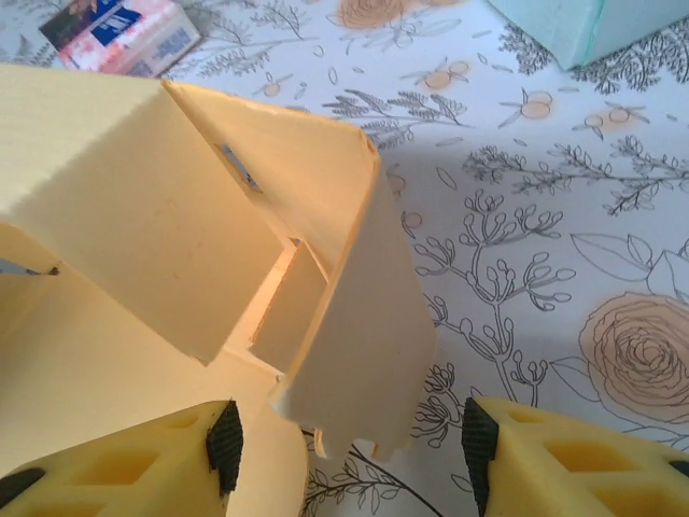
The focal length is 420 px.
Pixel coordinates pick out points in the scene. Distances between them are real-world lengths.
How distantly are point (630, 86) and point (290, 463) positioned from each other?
19.2 centimetres

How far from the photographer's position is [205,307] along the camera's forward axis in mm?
100

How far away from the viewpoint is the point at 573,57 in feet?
0.555

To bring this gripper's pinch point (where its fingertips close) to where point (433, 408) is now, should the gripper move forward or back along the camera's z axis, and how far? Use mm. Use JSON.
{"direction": "forward", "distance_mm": 42}

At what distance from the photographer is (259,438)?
14.6cm

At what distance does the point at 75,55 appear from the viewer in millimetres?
251

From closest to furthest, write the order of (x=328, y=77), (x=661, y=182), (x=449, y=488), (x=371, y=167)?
1. (x=371, y=167)
2. (x=449, y=488)
3. (x=661, y=182)
4. (x=328, y=77)

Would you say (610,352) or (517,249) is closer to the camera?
(610,352)

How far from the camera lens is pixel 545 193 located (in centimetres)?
15.6

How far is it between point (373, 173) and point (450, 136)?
0.126m

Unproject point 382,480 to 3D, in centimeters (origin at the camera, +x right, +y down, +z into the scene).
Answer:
(1.1, 6.9, 13.0)

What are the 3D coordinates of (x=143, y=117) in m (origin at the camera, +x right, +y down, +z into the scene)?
(-0.039, -0.027, 0.080)

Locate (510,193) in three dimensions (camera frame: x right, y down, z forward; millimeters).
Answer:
(62, -25, 160)

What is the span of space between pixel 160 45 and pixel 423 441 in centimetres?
26.2

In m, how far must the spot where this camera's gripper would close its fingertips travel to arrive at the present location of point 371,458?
0.050

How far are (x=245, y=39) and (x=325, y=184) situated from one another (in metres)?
0.219

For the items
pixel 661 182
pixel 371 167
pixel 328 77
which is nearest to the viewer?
pixel 371 167

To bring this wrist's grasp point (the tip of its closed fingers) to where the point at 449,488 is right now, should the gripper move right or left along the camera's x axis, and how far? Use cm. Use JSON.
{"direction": "right", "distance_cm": 2.9}

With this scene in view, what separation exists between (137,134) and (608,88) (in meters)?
0.176

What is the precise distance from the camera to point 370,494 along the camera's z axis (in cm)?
12.9

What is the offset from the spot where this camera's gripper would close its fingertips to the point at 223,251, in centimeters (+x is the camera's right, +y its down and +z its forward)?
(-3.1, -3.7, 0.8)

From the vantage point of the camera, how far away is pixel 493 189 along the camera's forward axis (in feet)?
0.536

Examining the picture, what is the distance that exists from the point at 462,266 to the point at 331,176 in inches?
3.47

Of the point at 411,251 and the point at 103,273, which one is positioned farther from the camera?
the point at 411,251

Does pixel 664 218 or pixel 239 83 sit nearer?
pixel 664 218

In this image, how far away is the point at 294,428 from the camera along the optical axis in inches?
5.67

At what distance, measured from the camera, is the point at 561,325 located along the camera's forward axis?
0.135 meters
